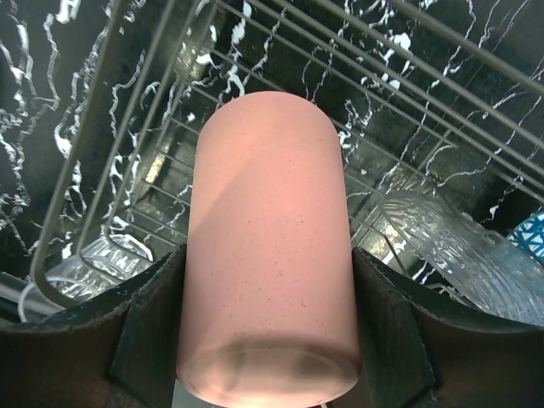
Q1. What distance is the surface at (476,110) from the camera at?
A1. It's 264 millimetres away.

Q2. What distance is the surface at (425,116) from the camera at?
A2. It's 269 millimetres away.

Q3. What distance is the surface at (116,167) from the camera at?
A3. It's 304 millimetres away.

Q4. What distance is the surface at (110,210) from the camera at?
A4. It's 323 millimetres away.

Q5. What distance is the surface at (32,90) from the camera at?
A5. It's 282 millimetres away.

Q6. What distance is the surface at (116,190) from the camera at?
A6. It's 314 millimetres away.

